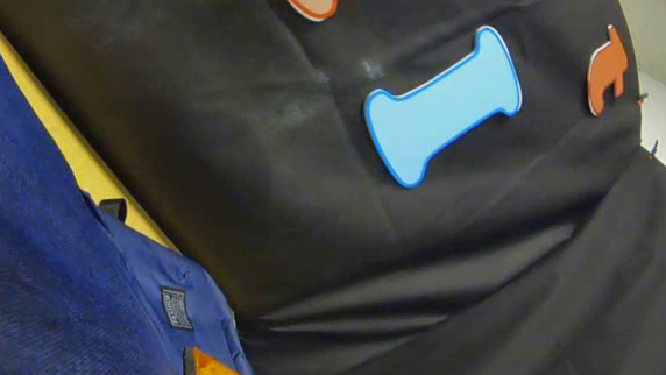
Prompt: What's the distance to the surface at (100, 63) from the camera position? No need to be exact. Don't use digits.
Response: thirty-six centimetres

Prompt: How far are the surface at (100, 63) and the surface at (385, 225) from each other? No need to be exact. Don't use digits.
Response: forty-eight centimetres

Prompt: Please tell me the depth of the surface at (217, 211) as seen from the camera. No need to be exact. Don't use digits.
Response: forty-nine centimetres

Prompt: Are the camera and the surface at (84, 69) separated by more than 17 centimetres?
Response: yes

Prompt: Which is the more faraway one, the surface at (298, 249) or the surface at (307, 355)?
Response: the surface at (307, 355)

Prompt: I want to know how far the surface at (84, 69) is from the surface at (307, 355). No need to be exact. Don't use digits.
Response: sixty-nine centimetres

Prompt: Please estimate how far the surface at (339, 120) lies from the surface at (298, 249). No need to be exact. Don't use digits.
Response: twenty-three centimetres

Prompt: Where along the depth axis is the surface at (339, 120), counting from the camera? No need to be exact. Don't use digits.
Response: forty-nine centimetres

